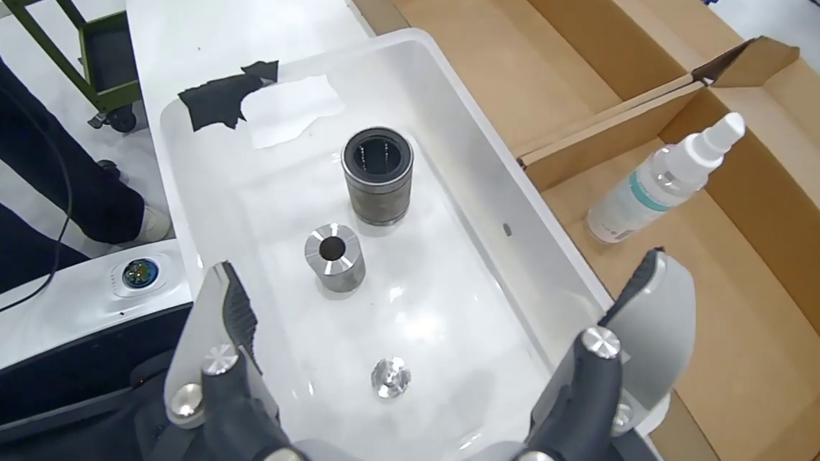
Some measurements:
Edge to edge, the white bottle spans 1.5 inches.
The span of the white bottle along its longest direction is 5.3 inches.
